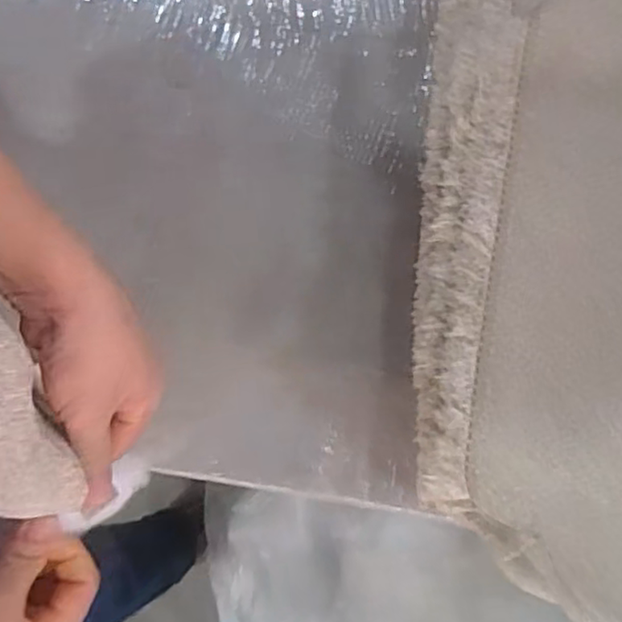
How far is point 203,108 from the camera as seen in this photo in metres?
0.57

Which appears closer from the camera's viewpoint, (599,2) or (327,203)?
(599,2)

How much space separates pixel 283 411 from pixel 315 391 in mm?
31

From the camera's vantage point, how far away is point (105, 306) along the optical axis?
377 millimetres

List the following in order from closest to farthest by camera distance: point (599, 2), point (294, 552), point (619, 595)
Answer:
point (619, 595) < point (599, 2) < point (294, 552)

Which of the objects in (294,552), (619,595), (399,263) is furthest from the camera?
(294,552)

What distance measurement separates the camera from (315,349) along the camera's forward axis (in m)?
0.52

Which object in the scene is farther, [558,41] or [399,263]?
[399,263]

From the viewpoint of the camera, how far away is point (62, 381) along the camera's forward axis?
14.55 inches

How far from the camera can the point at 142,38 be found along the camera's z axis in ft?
1.98

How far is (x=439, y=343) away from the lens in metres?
0.40

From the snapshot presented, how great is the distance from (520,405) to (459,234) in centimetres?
11.3

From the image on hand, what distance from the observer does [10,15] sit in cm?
62.9

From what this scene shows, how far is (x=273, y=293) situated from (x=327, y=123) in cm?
16.5

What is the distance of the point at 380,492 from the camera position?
51.6cm

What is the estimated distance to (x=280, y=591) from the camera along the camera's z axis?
2.303ft

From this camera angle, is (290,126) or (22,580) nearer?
(22,580)

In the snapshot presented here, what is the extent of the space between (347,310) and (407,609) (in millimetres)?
305

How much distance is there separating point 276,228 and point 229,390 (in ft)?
0.46

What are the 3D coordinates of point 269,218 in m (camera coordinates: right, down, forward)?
(-0.035, -0.086, 0.545)

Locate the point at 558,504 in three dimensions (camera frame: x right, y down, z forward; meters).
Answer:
(0.136, 0.101, 0.349)

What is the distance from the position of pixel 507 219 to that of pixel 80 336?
272 mm

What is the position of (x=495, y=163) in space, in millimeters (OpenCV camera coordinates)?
(125, -101, 399)
